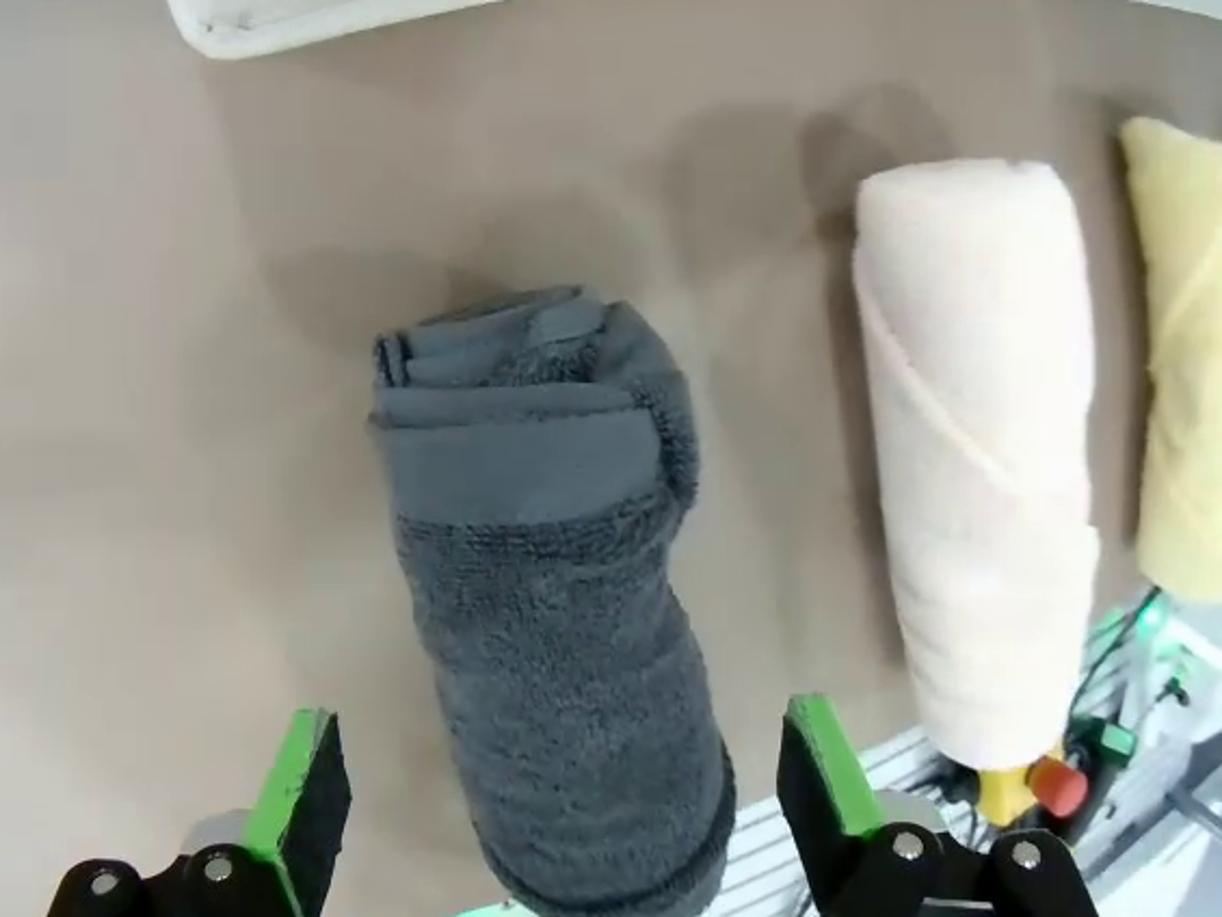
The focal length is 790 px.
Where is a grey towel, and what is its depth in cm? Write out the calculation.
Position in the image: (548, 665)
Opposite edges: (426, 651), (678, 599)
Size in the image = √((678 − 426)² + (651 − 599)²) = 257 px
Actual size ≈ 6.4 cm
Distance from the camera = focal length × actual size ÷ size in the image = 790 × 6.4 ÷ 257 = 19.7 cm
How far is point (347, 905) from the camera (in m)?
0.27
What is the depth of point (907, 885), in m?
0.08
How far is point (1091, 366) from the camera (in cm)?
20.5
